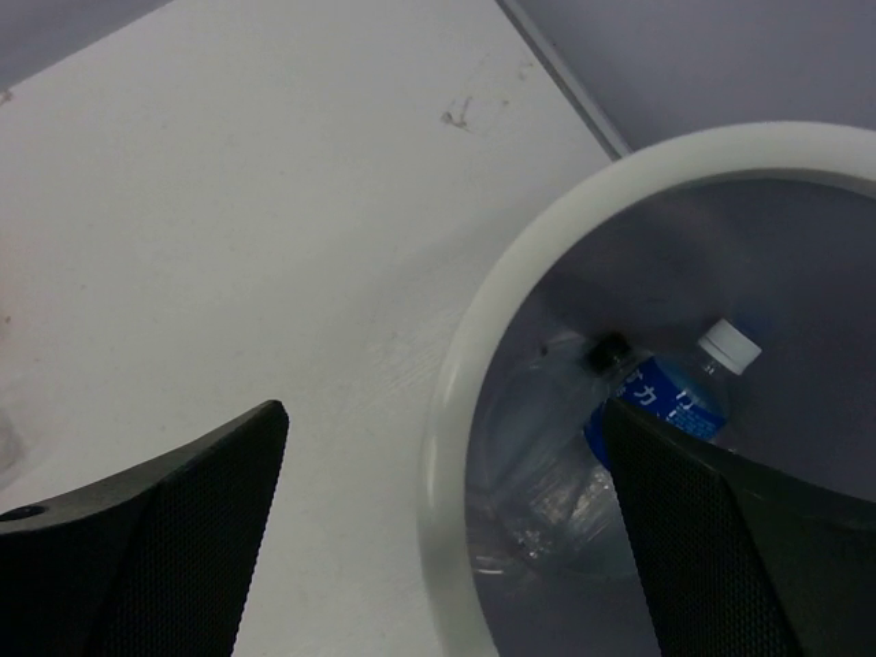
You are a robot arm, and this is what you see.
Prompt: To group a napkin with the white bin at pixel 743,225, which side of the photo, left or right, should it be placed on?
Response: Right.

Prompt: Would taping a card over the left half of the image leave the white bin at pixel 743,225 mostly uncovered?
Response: Yes.

